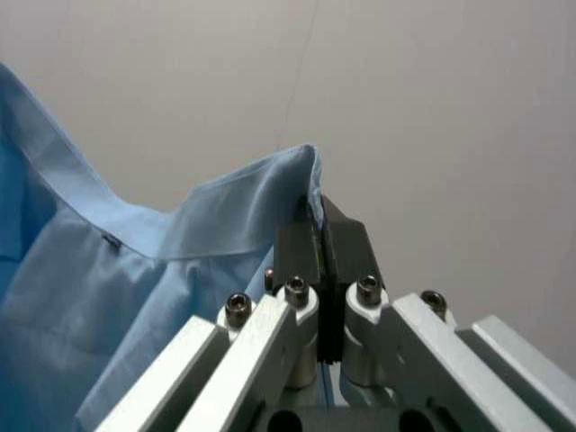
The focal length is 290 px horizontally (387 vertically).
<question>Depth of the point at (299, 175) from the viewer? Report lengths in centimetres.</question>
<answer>13.4</answer>
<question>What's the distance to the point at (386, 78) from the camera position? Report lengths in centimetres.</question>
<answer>71.8</answer>
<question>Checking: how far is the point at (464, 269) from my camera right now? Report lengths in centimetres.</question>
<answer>59.8</answer>
